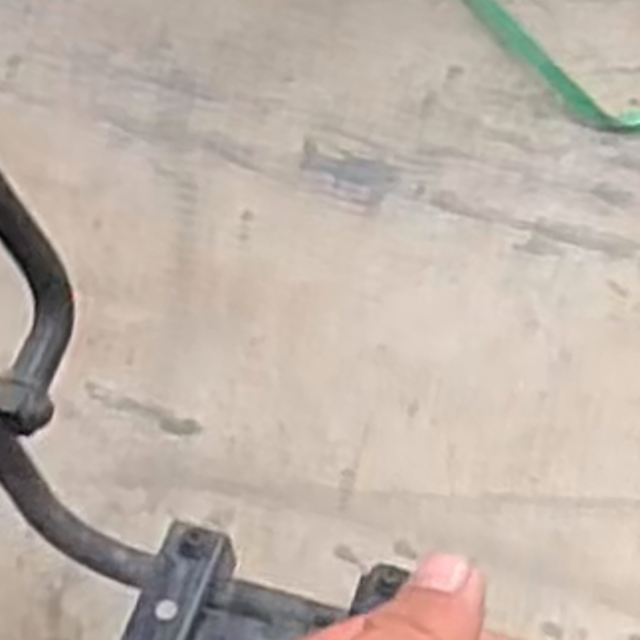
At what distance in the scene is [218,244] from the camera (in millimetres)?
1129

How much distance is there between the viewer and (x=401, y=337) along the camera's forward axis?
1.070m

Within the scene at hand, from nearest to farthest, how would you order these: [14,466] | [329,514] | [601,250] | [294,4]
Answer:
[14,466]
[329,514]
[601,250]
[294,4]

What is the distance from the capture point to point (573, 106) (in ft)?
3.957

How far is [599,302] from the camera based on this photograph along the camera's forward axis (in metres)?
1.092

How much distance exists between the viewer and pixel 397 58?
1.233 meters

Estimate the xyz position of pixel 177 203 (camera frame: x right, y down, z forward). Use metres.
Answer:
(-0.116, -0.095, 1.151)

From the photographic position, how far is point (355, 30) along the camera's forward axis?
1.253 m

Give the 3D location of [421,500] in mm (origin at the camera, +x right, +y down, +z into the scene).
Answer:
(70, 126, 989)

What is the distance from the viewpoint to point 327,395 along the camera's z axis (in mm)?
1040

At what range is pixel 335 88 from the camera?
1.224 metres

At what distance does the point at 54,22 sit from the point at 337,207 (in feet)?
1.066

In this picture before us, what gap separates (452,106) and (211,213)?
231mm

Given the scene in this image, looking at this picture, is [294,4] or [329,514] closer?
[329,514]

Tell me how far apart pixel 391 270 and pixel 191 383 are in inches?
7.36

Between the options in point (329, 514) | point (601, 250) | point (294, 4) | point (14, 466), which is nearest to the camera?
point (14, 466)

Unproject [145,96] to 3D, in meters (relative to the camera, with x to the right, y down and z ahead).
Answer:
(-0.150, -0.193, 1.220)

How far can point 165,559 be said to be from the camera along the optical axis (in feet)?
2.142

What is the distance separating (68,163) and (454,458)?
0.410 m

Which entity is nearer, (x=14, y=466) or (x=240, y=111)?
(x=14, y=466)

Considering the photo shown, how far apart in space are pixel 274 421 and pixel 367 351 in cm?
9.3

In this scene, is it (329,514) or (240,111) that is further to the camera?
(240,111)

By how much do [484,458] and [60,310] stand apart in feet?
1.454
